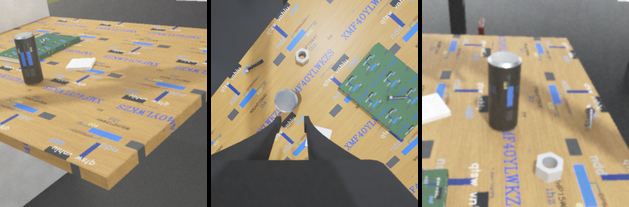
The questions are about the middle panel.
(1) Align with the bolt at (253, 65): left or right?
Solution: Left.
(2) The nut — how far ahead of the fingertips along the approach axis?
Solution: About 25.9 cm along the axis.
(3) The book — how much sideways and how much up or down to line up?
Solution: Translate 27.8 cm to the right and 3.5 cm up.
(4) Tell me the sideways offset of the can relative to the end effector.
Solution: Best guess: 1.8 cm to the left.
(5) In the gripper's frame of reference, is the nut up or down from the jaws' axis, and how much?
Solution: Estimate: 12.1 cm up.
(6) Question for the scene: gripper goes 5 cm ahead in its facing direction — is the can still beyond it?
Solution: yep
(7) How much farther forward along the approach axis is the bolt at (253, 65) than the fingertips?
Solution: The bolt at (253, 65) is 26.3 cm ahead.
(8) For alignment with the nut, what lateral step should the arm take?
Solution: Close to 1.5 cm to the right.
